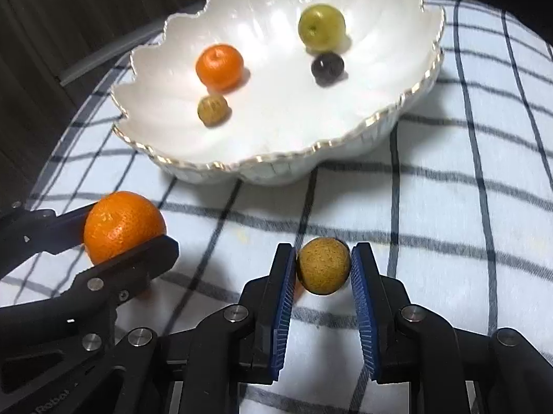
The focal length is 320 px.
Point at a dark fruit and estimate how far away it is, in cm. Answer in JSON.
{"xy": [328, 66], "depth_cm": 26.0}
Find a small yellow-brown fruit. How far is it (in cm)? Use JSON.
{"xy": [325, 257], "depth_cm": 11.5}
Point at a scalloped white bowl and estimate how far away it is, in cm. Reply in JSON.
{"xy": [287, 123], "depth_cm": 25.3}
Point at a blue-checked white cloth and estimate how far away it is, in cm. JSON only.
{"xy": [484, 203], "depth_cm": 18.7}
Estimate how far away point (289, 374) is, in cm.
14.5
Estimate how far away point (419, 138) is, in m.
0.230
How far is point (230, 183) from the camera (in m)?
0.236
